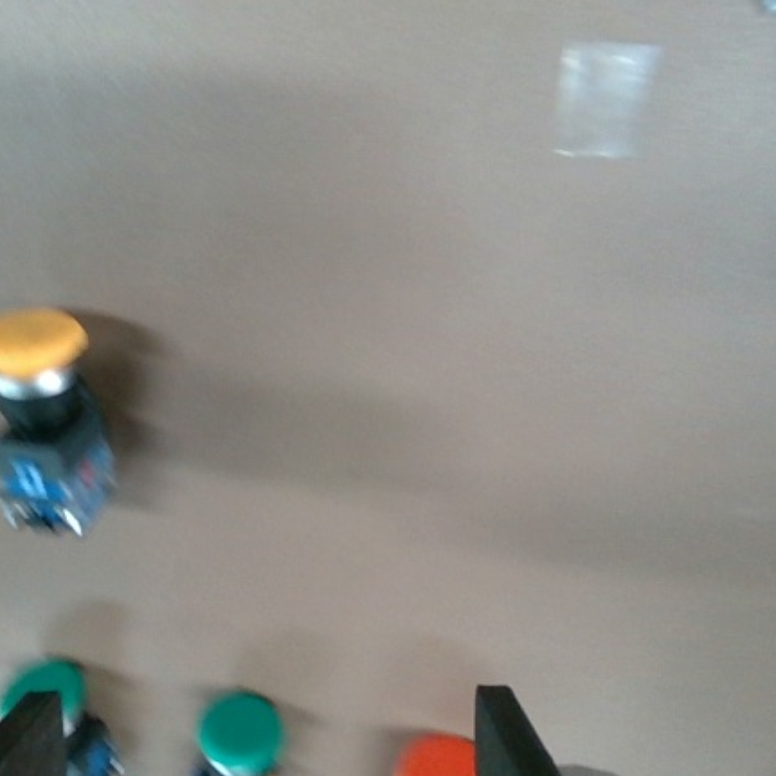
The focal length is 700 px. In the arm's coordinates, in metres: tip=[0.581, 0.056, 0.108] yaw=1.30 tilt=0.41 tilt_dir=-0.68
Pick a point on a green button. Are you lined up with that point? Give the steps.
Green button: at (242, 728)
Going straight down, the gripper lands at: (341, 467)
Error right in the picture: about -0.042 m
Error up in the picture: about -0.126 m
Picture right, in the arm's axes = (cos(yaw), sin(yaw)) = (cos(1.30), sin(1.30)) = (0.267, 0.964)
Picture up, in the arm's axes = (-sin(yaw), cos(yaw)) = (-0.964, 0.267)
Move = error right * picture right + error up * picture up = -0.042 * (0.267, 0.964) + (-0.126) * (-0.964, 0.267) = (0.110, -0.074) m
New position = tip + move = (0.581, 0.056) + (0.110, -0.074) = (0.691, -0.018) m
Distance to move = sqrt(0.110^2 + (-0.074)^2) = 0.133 m
Lined up (within 0.02 m)? 0.133 >= 0.02, so no
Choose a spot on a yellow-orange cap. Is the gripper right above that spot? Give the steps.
Yellow-orange cap: at (20, 342)
Going straight down, the gripper lands at: (341, 467)
Error right in the picture: about -0.105 m
Error up in the picture: about 0.055 m
Picture right, in the arm's axes = (cos(yaw), sin(yaw)) = (cos(1.30), sin(1.30)) = (0.267, 0.964)
Picture up, in the arm's axes = (-sin(yaw), cos(yaw)) = (-0.964, 0.267)
Move = error right * picture right + error up * picture up = -0.105 * (0.267, 0.964) + 0.055 * (-0.964, 0.267) = (-0.081, -0.087) m
New position = tip + move = (0.581, 0.056) + (-0.081, -0.087) = (0.500, -0.031) m
Distance to move = sqrt((-0.081)^2 + (-0.087)^2) = 0.119 m
Lined up (within 0.02 m)? 0.119 >= 0.02, so no
